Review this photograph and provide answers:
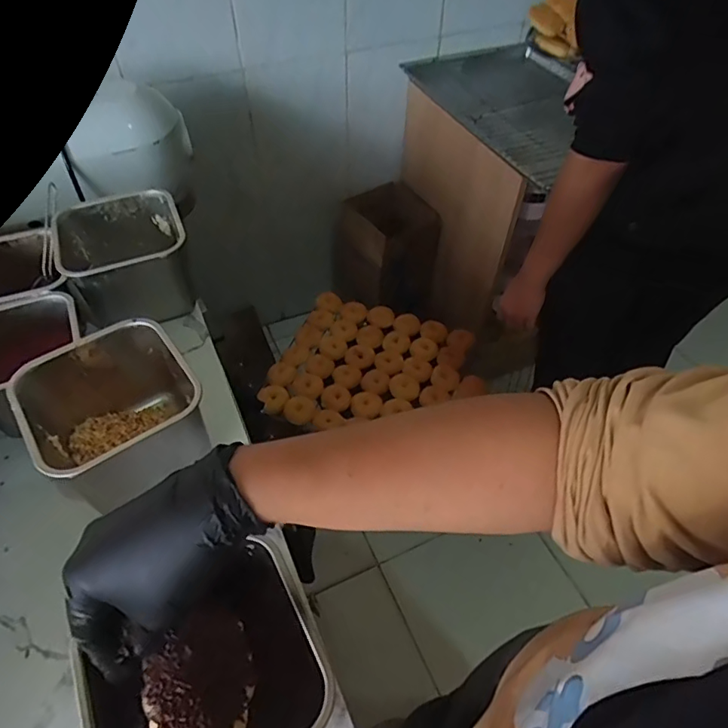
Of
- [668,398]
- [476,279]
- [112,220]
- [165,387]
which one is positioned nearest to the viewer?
[668,398]

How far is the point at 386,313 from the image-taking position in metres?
1.40

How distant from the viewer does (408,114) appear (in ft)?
4.50

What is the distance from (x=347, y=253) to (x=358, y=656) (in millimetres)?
1024

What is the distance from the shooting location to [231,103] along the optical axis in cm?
117.4

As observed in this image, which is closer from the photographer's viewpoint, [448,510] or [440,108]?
[448,510]

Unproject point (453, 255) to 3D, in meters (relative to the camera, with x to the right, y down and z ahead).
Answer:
(0.256, -0.309, 1.484)

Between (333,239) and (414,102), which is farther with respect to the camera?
(333,239)

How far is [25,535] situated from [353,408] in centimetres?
79.0

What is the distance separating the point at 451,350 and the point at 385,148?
0.59 meters

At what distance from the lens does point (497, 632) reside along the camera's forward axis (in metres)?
1.15

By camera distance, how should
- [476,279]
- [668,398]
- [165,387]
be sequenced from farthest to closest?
[476,279] > [165,387] > [668,398]

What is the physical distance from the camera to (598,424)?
0.27 m

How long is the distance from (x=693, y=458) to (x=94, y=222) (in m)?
0.66

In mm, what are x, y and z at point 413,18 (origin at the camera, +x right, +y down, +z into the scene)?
(120, -837, 1256)

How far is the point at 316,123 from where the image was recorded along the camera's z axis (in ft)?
4.39

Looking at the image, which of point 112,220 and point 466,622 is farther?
point 466,622

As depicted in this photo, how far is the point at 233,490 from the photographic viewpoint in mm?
237

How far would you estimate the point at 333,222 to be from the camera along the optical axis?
1437mm

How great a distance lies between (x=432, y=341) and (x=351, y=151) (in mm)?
568

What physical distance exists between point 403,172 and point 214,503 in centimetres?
139.1

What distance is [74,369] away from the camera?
1.599 feet

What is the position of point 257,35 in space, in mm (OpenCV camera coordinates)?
(-236, -725, 1146)
